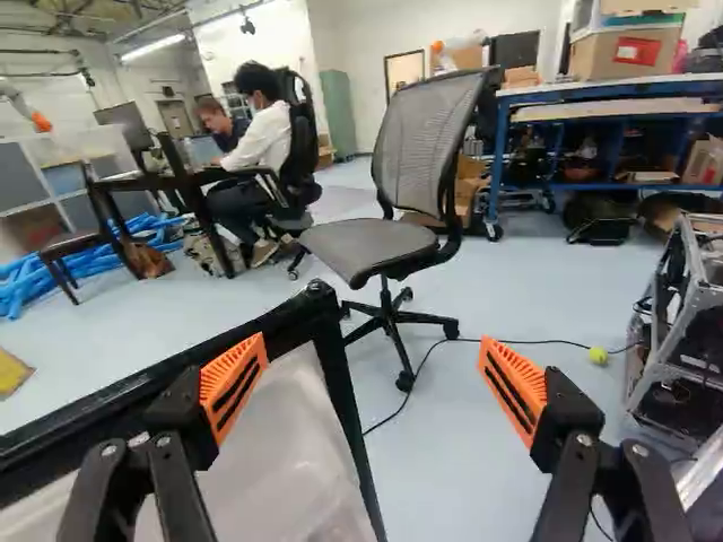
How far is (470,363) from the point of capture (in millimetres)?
1163

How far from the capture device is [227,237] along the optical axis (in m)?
2.053

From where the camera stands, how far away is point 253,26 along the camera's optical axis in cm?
504.9

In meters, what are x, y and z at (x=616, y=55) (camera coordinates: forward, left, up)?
(1.370, -1.304, 1.211)

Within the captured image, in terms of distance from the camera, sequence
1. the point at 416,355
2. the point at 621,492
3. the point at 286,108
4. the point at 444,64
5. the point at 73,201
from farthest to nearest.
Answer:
the point at 444,64 > the point at 73,201 > the point at 286,108 > the point at 416,355 > the point at 621,492

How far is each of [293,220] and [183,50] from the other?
673.5cm

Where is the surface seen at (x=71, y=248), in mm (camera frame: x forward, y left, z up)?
(2068, 2373, 264)

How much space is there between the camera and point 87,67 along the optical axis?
489.2 centimetres

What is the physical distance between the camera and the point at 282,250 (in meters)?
2.303

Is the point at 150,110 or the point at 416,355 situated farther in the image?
the point at 150,110

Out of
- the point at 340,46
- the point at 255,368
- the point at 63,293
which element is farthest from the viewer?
the point at 340,46

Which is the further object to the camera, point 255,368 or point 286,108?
point 286,108

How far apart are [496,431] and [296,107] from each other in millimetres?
1929

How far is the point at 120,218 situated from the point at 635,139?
12.890 ft

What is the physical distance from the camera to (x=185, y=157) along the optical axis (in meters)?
1.778

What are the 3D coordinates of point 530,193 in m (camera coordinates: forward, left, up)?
(2.745, -1.621, 0.908)

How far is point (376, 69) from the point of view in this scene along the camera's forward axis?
540.3 centimetres

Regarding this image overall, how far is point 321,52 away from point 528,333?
650.8 cm

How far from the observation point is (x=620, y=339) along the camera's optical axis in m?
1.169

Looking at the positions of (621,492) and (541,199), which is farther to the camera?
(541,199)

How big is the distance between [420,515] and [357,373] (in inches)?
21.55

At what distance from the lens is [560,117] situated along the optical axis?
161.6cm

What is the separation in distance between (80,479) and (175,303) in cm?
219.9
